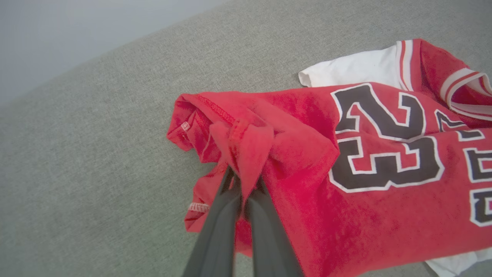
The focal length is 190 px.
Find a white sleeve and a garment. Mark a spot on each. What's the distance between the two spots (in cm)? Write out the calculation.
White sleeve: at (369, 65), depth ≈ 20.2 cm
Garment: at (414, 66), depth ≈ 19.7 cm
Gap in the image plane ≈ 4.8 cm
Depth gap = 20.2 − 19.7 = 0.5 cm
Distance = √(gap in the image plane² + depth gap²) = √(4.8² + 0.5²) = 4.8 cm
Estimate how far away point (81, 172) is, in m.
0.165
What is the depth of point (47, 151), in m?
0.172
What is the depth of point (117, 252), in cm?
14.3
